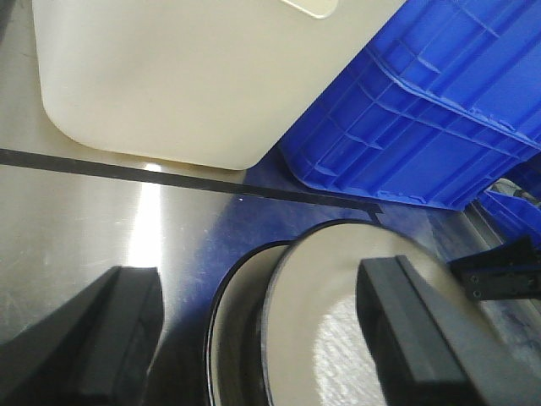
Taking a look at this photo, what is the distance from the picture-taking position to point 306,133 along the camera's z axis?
48.7cm

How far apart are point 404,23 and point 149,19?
245 mm

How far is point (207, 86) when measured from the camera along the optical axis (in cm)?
32.6

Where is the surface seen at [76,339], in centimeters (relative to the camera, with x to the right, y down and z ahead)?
(-3.6, 3.0, 8.1)

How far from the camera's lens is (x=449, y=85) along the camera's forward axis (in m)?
0.426

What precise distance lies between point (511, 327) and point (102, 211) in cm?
54.5

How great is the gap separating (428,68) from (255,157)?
0.618ft

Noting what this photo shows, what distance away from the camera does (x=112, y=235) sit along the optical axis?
0.319 metres

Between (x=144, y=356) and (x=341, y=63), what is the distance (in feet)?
1.005

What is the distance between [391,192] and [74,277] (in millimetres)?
438

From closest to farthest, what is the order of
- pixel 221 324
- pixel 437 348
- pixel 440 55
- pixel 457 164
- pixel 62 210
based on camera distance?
pixel 437 348, pixel 221 324, pixel 62 210, pixel 440 55, pixel 457 164

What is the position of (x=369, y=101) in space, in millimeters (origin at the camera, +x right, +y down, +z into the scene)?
(110, -86, 428)

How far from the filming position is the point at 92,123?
0.334m

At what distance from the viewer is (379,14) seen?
1.037 feet

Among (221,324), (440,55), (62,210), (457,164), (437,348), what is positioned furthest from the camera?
(457,164)

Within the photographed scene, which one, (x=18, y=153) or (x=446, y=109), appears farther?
(x=446, y=109)

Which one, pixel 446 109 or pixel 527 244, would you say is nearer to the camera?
pixel 527 244

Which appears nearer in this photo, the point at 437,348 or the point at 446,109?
the point at 437,348

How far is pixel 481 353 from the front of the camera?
7.6 cm

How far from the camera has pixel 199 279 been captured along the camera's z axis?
33.2 cm

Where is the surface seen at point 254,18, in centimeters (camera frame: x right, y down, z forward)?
(-0.5, -11.3, 28.2)

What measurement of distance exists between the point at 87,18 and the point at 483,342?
0.896 ft

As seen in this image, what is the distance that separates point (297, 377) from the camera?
0.262m
